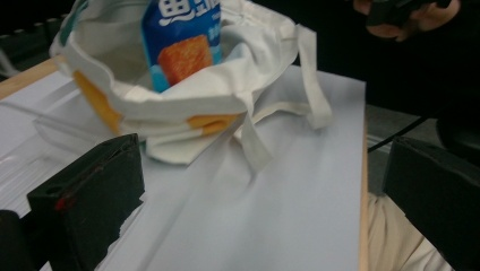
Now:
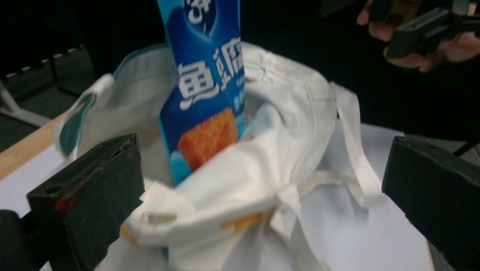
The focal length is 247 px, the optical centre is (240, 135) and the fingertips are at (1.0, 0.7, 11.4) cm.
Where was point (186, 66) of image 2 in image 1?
out of view
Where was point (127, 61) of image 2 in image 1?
out of view
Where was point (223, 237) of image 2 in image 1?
[193, 138]
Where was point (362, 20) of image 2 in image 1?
out of view
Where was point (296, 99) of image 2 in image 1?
[266, 39]
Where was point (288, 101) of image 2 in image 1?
[259, 40]
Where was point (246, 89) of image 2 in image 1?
[224, 30]
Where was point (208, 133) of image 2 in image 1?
[185, 54]
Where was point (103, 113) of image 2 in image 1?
[95, 24]
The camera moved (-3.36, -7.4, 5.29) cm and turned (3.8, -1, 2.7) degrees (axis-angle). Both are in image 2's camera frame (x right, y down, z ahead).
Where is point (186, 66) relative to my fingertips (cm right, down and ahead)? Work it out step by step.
In image 1: out of view, so can't triangulate
Depth by eye ≈ 21.2 cm
Right of the camera = (x - centre x) · depth / focal length = (186 - 240) · 21.2 / 247 = -4.6 cm
Down from the camera = (y - centre y) · depth / focal length = (66 - 135) · 21.2 / 247 = -5.9 cm
From the fingertips = (right, down, depth) - fingertips = (-4.6, -5.9, 21.2) - (1.0, 0.7, 11.4) = (-5.6, -6.6, 9.8) cm
Between the fingers? no
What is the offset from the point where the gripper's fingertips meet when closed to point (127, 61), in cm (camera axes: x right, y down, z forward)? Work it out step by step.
In image 1: out of view, so can't triangulate
Depth by eye ≈ 23.1 cm
Right of the camera ≈ -10.7 cm
Down from the camera ≈ -7.0 cm
From the fingertips = (right, down, depth) - fingertips = (-10.7, -7.0, 23.1) - (1.0, 0.7, 11.4) = (-11.7, -7.7, 11.7) cm
Between the fingers? no
